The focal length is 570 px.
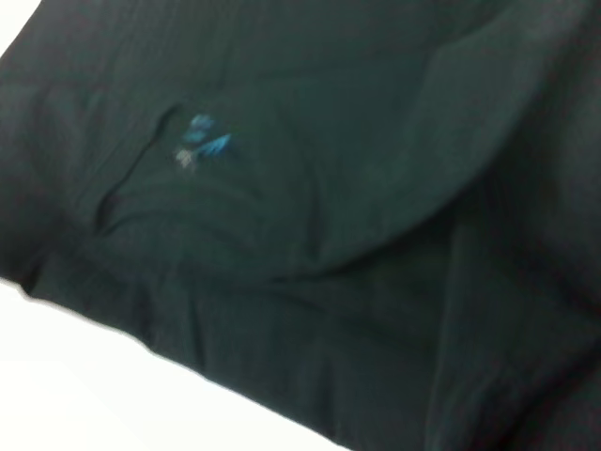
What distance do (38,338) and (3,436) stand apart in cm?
7.3

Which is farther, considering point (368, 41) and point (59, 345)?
point (59, 345)

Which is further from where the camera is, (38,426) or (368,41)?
(38,426)

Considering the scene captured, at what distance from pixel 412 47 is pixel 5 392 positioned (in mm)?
377

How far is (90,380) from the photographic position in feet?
1.197

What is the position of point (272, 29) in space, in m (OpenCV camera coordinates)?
(-0.020, -0.119, 0.345)

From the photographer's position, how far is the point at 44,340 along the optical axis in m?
0.406

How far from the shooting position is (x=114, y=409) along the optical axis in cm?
34.5

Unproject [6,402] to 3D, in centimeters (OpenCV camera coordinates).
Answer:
(-22.0, 12.8, 42.0)

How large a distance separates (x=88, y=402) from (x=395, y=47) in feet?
0.919

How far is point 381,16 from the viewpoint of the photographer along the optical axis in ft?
0.982

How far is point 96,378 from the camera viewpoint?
36.2 centimetres

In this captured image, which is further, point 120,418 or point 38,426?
point 38,426

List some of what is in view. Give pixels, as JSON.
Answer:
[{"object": "shirt", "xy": [357, 236]}, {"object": "label", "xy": [199, 140]}]

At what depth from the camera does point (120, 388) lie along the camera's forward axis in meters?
0.346

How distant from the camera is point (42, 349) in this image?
40.4 centimetres

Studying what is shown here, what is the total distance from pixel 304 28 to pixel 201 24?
0.303ft

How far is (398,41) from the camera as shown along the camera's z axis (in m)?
0.293
